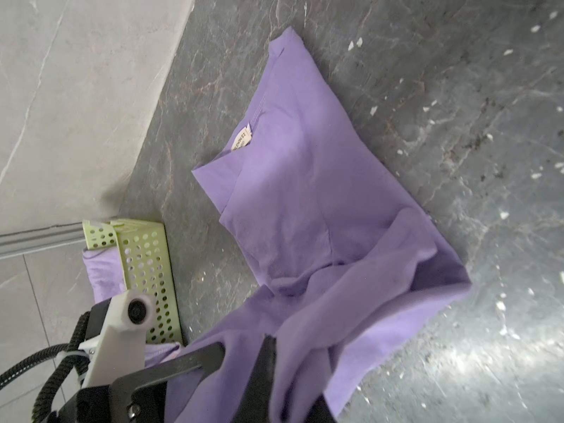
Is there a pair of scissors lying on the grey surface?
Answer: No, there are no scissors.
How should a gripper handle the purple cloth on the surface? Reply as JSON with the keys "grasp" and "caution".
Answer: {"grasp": "pinch a single edge or raised fold and lift slowly", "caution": "avoid snagging or bunching the cloth"}
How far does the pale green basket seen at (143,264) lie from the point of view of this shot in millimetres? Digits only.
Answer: 419
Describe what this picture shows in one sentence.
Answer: A robot gripper is handling a piece of purple fabric on a grey, marble-patterned surface, with a light green basket holding more purple cloth off to the left.
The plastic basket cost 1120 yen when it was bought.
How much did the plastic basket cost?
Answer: The plastic basket cost 1120 yen.
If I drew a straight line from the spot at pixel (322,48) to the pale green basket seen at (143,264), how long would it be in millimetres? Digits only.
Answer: 413
